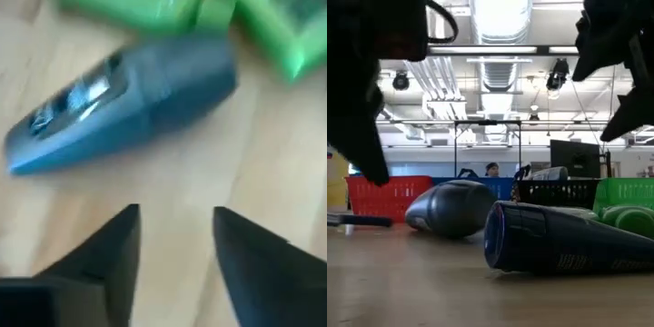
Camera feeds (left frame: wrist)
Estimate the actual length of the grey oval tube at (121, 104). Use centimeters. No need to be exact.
I'd put the grey oval tube at (121, 104) at 11 cm.
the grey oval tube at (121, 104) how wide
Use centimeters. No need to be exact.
Approximately 4 cm.
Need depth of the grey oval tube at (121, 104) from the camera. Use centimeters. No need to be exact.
Maybe 12 cm.
